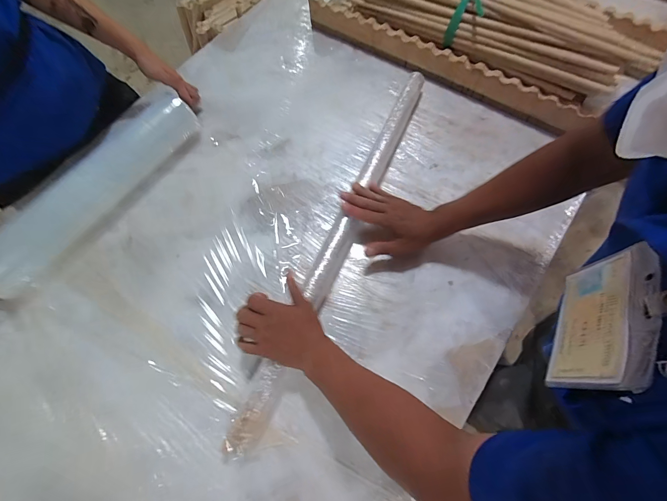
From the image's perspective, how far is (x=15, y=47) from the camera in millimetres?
569

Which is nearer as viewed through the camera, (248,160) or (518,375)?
(518,375)

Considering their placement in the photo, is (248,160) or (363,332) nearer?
(363,332)

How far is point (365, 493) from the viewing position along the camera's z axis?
48.2cm

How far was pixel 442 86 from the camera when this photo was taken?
0.755 m

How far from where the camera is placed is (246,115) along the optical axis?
2.443 ft

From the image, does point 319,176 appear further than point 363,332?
Yes

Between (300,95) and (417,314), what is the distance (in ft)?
1.932

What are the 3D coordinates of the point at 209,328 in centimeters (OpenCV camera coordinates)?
(-22.6, 14.1, 57.5)

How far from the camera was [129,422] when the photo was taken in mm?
529

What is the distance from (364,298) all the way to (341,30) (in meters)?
0.687

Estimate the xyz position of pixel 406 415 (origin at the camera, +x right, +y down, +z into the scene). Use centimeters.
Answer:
(8.3, 18.8, 36.0)

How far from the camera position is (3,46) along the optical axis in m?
0.560

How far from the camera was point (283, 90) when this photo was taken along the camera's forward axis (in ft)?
2.569

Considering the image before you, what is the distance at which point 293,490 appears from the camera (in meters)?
0.488

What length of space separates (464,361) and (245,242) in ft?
1.509

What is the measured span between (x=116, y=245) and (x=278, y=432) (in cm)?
48.2

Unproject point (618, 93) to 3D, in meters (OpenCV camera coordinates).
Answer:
(0.543, -0.299, 0.601)

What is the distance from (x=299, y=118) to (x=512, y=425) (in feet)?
2.424

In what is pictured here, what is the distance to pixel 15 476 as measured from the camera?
493 mm

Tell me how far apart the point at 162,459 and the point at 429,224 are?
0.586 m
